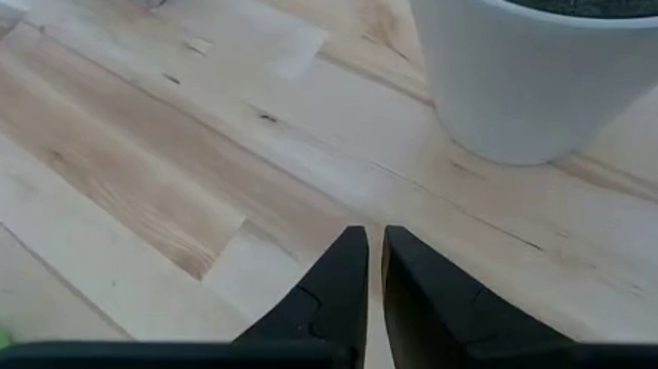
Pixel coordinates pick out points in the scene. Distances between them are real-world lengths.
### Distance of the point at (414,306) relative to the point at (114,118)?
29.3 cm

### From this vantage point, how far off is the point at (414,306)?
8.7 cm

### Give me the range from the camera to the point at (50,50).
35.8 cm

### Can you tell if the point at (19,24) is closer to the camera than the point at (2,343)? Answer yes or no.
no

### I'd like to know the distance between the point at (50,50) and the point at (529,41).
35.0 cm

